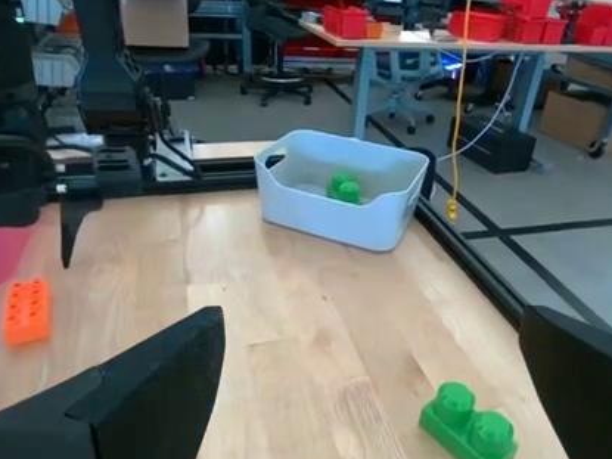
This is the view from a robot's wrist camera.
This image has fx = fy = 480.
| the orange brick seen at <27, 313> z-depth | 0.41 m |
| depth at the point at <210, 374> | 0.10 m |
| the point at <587, 11> camera distance | 2.57 m |
| deeper of the point at <469, 139> and the point at <199, 194> | the point at <469, 139> |
| deeper object, the point at <148, 257> vs the point at <269, 61> | the point at <269, 61> |
| lens-to-point at <307, 89> distance | 3.95 m |
